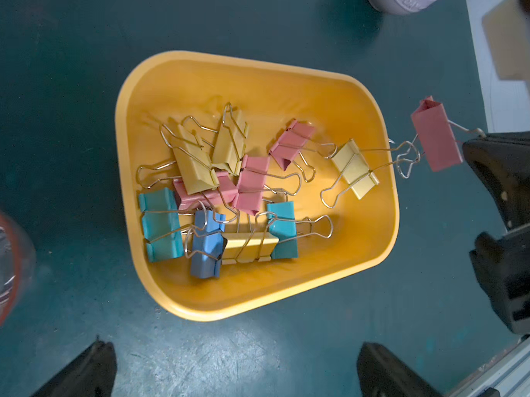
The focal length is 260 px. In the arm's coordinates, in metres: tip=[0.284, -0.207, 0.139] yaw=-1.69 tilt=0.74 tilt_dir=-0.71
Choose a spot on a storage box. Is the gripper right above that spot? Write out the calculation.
Storage box: at (271, 83)
Going straight down, the gripper lands at: (187, 316)
Gap right in the picture ≈ 0.072 m
Gap up in the picture ≈ 0.164 m
Picture right, in the arm's axes = (cos(yaw), sin(yaw)) = (cos(-1.69), sin(-1.69)) = (-0.119, -0.993)
Picture up, in the arm's axes = (-sin(yaw), cos(yaw)) = (0.993, -0.119)
Move = gap right · picture right + gap up · picture up = 0.072 · (-0.119, -0.993) + 0.164 · (0.993, -0.119) = (0.154, -0.091) m
Target = tip + move = (0.284, -0.207) + (0.154, -0.091) = (0.438, -0.298) m
Length of the move = √(0.154² + (-0.091)²) = 0.179 m
Lined up (within 0.02 m)? 0.179 ≥ 0.02, so no
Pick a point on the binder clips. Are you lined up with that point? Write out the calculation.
Binder clips: at (223, 200)
Going straight down, the gripper lands at: (187, 316)
Gap right in the picture ≈ 0.038 m
Gap up in the picture ≈ 0.072 m
Picture right, in the arm's axes = (cos(yaw), sin(yaw)) = (cos(-1.69), sin(-1.69)) = (-0.119, -0.993)
Picture up, in the arm's axes = (-sin(yaw), cos(yaw)) = (0.993, -0.119)
Move = gap right · picture right + gap up · picture up = 0.038 · (-0.119, -0.993) + 0.072 · (0.993, -0.119) = (0.067, -0.046) m
Target = tip + move = (0.284, -0.207) + (0.067, -0.046) = (0.351, -0.253) m
Length of the move = √(0.067² + (-0.046)²) = 0.081 m
Lined up (within 0.02 m)? 0.081 ≥ 0.02, so no
